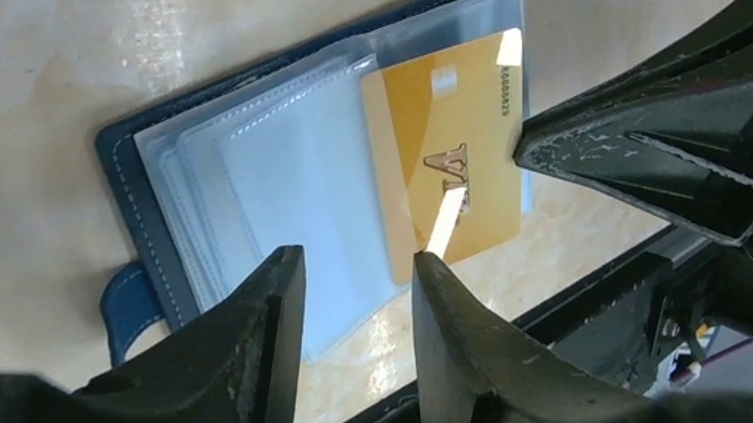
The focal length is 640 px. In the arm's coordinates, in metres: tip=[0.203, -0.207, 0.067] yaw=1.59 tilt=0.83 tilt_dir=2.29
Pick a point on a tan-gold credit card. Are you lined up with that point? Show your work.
Tan-gold credit card: pixel (446, 96)
Spot straight below the gripper: (245, 205)
Error right in the picture ≈ 0.067 m
Error up in the picture ≈ 0.024 m
Picture right, in the arm's axes = (cos(yaw), sin(yaw)) = (cos(1.59), sin(1.59)) = (-0.019, 1.000)
Picture up, in the arm's axes = (-sin(yaw), cos(yaw)) = (-1.000, -0.019)
Move = error right * picture right + error up * picture up = 0.067 * (-0.019, 1.000) + 0.024 * (-1.000, -0.019) = (-0.025, 0.067) m
Goal = tip + move = (0.203, -0.207) + (-0.025, 0.067) = (0.178, -0.140) m
Distance to move = sqrt((-0.025)^2 + 0.067^2) = 0.072 m
Lined up (within 0.02 m)? 0.072 >= 0.02, so no
